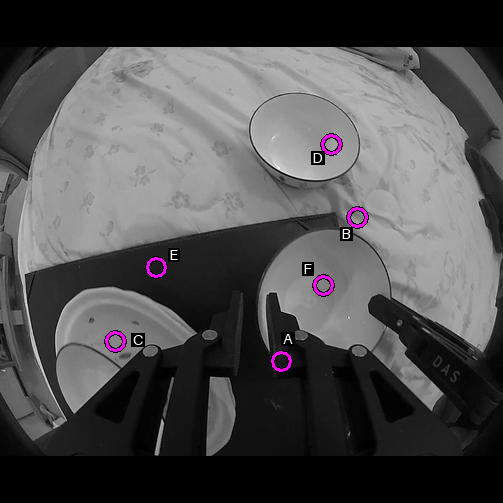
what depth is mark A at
The z-distance from the camera to mark A is 6.3 centimeters.

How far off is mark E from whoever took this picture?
The depth of mark E is 17.0 centimeters.

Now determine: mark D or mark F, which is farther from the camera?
Between mark D and mark F, the one lying at greater depth is mark D.

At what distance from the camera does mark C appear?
Relative to the camera, mark C sits at a depth of 13.8 centimeters.

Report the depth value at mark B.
Mark B appears at a camera distance of 18.5 centimeters.

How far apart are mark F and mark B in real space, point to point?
The direct distance between mark F and mark B works out to 9.0 centimeters.

